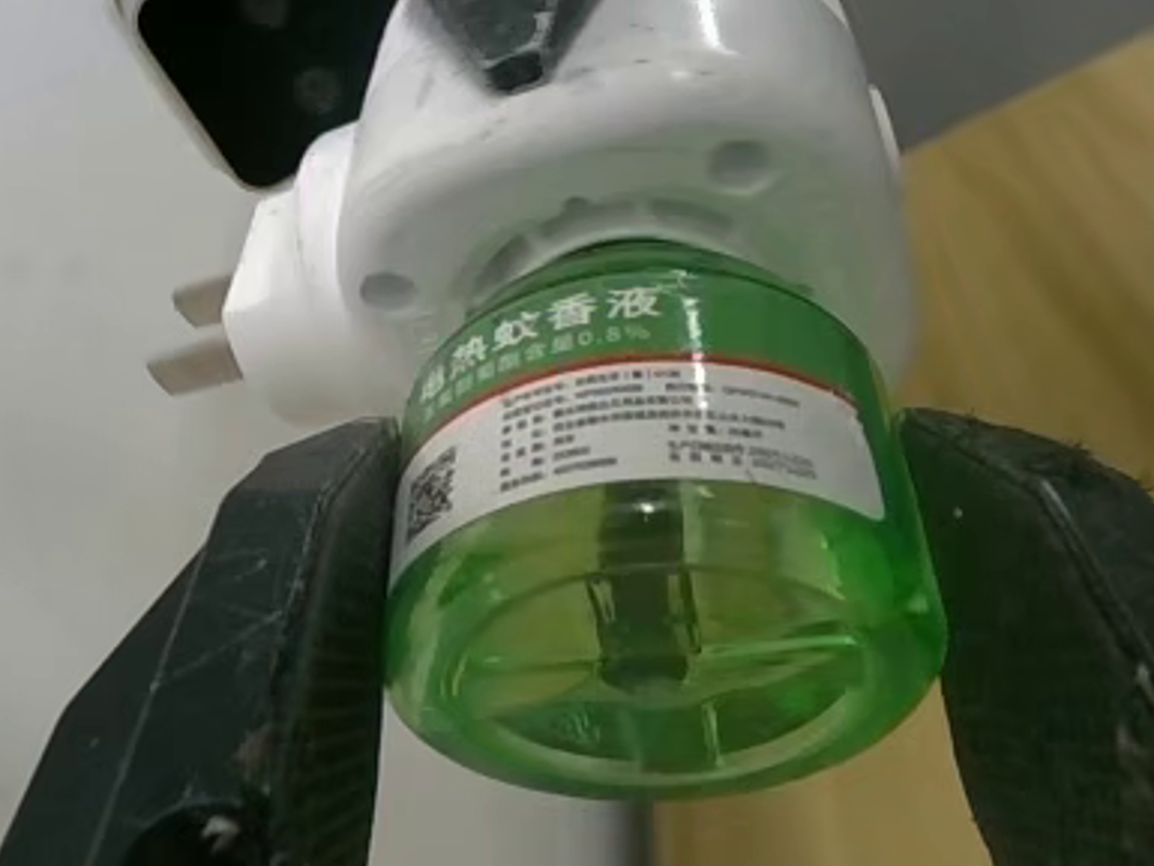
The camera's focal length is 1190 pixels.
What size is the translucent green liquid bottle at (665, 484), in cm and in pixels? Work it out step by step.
True size ≈ 4.3 cm
Edge pixels: (665, 247), (665, 795)
Apparent size = 795 - 247 = 548 px
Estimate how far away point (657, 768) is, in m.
0.091
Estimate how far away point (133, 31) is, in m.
0.169
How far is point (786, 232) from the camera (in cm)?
10.3
